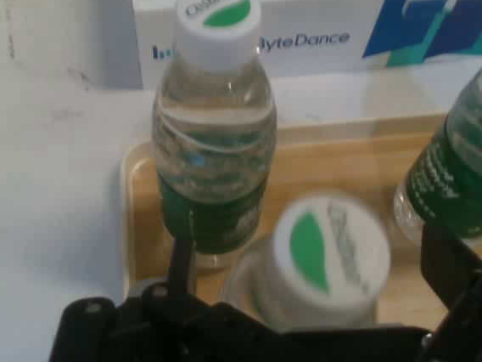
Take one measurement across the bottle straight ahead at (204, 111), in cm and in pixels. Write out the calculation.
Physical size ≈ 5.4 cm
Edge pixels: (153, 111), (276, 111)
Size in pixels = 276 - 153 = 123 px
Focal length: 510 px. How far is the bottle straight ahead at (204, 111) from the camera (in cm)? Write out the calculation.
Distance from the camera = focal length · physical size / size in pixels = 510 · 5.4 / 123 = 22.4 cm
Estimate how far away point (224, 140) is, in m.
0.21
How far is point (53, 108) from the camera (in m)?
0.39
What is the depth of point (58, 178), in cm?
35.9
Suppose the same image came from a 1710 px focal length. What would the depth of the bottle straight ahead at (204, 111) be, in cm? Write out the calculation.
Distance from the camera = focal length · physical size / size in pixels = 1710 · 5.4 / 123 = 75.1 cm
